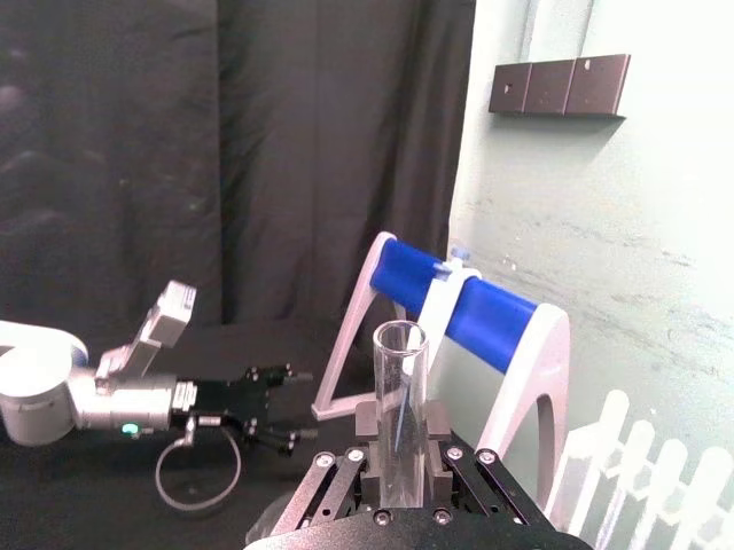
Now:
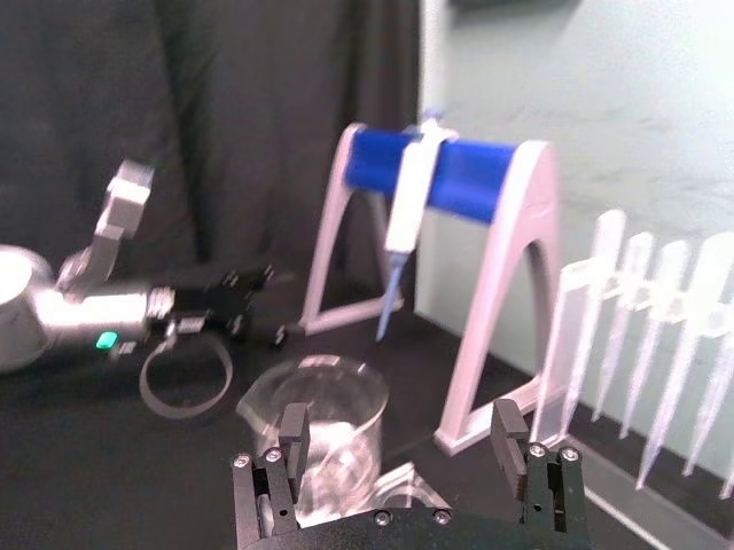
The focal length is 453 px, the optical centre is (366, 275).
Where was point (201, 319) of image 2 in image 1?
[219, 417]
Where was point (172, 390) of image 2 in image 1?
[184, 470]
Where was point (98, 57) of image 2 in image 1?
[160, 134]
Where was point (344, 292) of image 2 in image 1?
[359, 373]
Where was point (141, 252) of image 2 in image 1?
hidden
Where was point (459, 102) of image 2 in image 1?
[490, 198]
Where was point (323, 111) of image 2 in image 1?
[360, 193]
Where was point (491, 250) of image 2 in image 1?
[501, 401]
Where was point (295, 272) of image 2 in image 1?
[313, 345]
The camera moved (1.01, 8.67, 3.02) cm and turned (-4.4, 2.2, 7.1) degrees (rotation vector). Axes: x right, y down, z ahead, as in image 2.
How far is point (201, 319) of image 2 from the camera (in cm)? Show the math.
Same point in image 1: (219, 417)
Lens distortion: small
Without the rotation = (219, 417) rotated by (4.4, -2.2, -7.1) degrees = (220, 399)
Shift in y = 399 - 319 = 80 px
Pixels from centre = 399 - 275 = 124 px
Depth = (focal length · move down - pixels from centre · move ahead) / shift = (453 · 8.67 - 124 · 3.02) / 80 = (3927.51 - 374.48) / 80 = 3553.03 / 80 = 44.4 cm
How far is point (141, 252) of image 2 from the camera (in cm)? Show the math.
Same point in image 1: hidden, so can't triangulate
Estimated depth ≈ 80.3 cm
